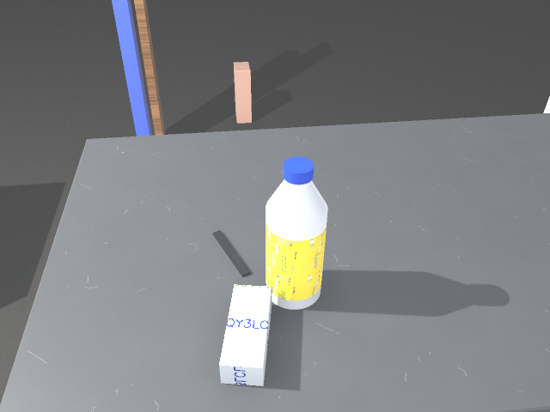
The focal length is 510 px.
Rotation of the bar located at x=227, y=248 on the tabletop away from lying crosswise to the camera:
61 degrees
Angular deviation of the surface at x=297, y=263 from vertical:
0 degrees
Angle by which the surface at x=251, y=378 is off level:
90 degrees
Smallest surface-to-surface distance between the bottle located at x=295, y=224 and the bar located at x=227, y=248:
1.0 inches
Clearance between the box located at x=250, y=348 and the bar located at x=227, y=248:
1.6 inches
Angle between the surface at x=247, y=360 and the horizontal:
0 degrees
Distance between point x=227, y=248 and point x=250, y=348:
7.0 inches
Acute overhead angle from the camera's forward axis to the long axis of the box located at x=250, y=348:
4 degrees
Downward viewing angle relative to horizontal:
38 degrees
